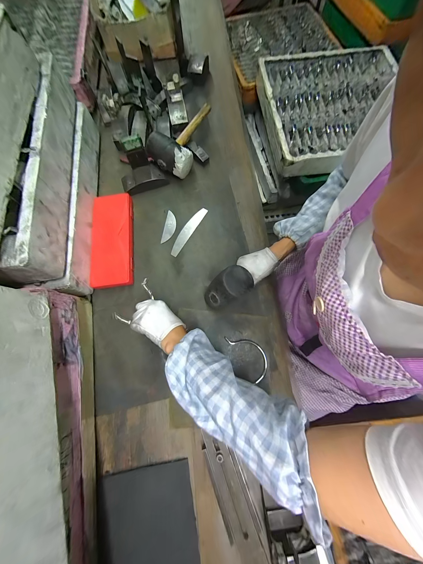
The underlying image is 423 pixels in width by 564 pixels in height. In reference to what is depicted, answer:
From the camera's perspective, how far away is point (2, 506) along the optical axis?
6.94 inches

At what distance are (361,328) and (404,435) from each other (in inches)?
3.69

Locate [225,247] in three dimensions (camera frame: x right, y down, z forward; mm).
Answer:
(36, -89, 499)

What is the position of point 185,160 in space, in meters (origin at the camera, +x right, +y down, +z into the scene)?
(-0.068, -0.318, 0.505)

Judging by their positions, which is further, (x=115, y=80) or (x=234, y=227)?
(x=115, y=80)

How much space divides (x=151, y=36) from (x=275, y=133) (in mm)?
522

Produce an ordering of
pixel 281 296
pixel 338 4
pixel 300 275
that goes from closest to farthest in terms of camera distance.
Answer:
pixel 300 275 → pixel 281 296 → pixel 338 4

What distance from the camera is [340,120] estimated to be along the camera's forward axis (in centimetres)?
73.7

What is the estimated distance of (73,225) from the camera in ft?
1.418

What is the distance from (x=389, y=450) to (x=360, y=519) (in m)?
0.062

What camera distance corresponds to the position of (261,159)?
1.023m

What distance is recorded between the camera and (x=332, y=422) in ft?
1.659

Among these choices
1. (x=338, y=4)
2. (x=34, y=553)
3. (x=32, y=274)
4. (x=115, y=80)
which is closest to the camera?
(x=34, y=553)

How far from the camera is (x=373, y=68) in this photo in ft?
2.721

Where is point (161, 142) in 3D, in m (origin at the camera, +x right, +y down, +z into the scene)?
(-0.129, -0.359, 0.498)

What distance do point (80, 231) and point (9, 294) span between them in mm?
254

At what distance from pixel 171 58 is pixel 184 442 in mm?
1208

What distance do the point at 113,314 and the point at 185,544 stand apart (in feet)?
1.450

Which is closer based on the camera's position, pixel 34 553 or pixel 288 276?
pixel 34 553

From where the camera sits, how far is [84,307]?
1.470 ft

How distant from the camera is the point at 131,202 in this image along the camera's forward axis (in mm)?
526

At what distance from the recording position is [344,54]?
32.73 inches
